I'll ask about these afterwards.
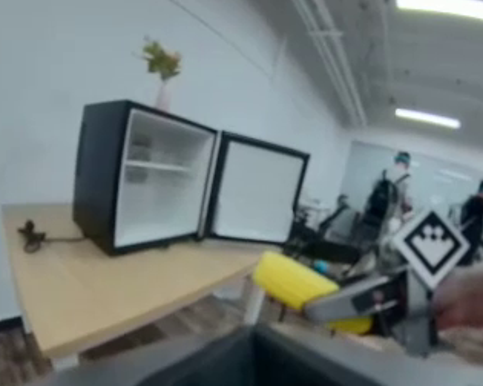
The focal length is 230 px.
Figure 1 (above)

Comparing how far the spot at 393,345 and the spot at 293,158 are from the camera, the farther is the spot at 393,345.
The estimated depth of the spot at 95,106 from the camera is 696 millimetres.
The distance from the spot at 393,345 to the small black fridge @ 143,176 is 2101 millimetres.
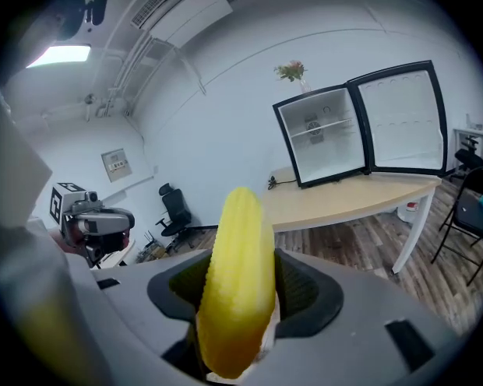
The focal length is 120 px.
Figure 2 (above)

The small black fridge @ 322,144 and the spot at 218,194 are 1475 millimetres apart.
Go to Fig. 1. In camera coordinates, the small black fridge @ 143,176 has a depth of 933 millimetres.
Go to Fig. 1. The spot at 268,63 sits 2437 millimetres from the camera.
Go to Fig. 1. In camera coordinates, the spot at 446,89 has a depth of 3528 millimetres.
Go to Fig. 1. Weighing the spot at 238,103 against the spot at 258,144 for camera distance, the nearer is the spot at 258,144.
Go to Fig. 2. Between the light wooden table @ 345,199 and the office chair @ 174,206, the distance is 2362 millimetres.
